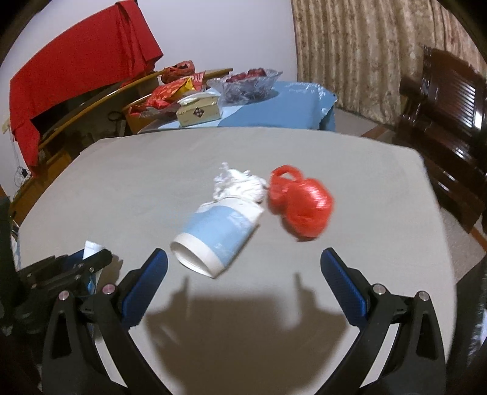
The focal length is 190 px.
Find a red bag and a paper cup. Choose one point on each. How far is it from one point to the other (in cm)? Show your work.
Red bag: at (305, 203), depth ≈ 16.9 cm
Paper cup: at (217, 231), depth ≈ 15.6 cm
Difference in the image plane ≈ 8.3 cm
Depth difference = 16.9 - 15.6 = 1.3 cm
Distance = sqrt(difference in the image plane^2 + depth difference^2) = sqrt(8.3^2 + 1.3^2) = 8.4 cm
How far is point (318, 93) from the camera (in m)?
0.677
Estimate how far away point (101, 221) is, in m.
0.255
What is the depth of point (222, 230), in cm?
15.7
